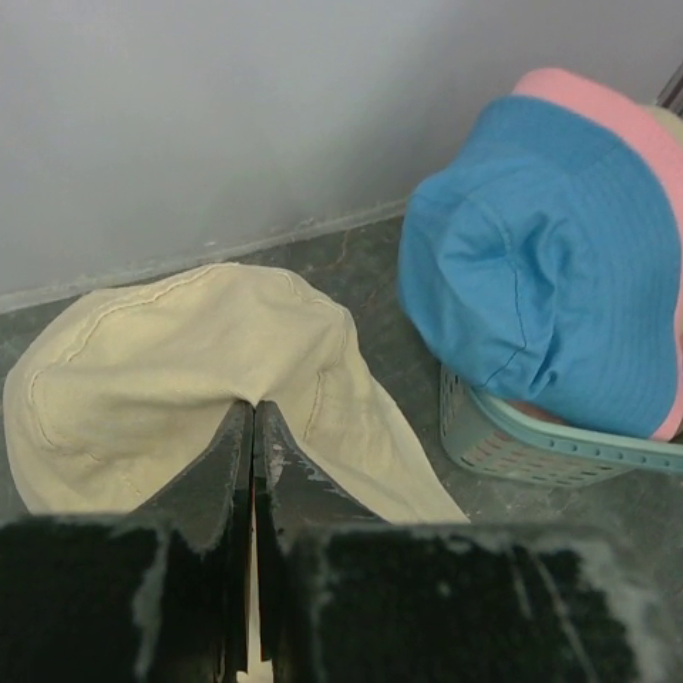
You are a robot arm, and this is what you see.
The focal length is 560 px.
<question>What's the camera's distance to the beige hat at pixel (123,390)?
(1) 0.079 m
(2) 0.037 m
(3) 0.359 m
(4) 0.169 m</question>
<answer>(4) 0.169 m</answer>
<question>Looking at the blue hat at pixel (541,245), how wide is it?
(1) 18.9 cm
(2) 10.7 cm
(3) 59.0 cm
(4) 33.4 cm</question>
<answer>(1) 18.9 cm</answer>
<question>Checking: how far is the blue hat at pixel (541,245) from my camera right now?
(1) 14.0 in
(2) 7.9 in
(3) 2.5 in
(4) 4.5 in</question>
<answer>(1) 14.0 in</answer>
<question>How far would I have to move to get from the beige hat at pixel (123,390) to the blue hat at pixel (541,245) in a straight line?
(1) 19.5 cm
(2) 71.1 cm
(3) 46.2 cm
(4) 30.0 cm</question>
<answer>(4) 30.0 cm</answer>
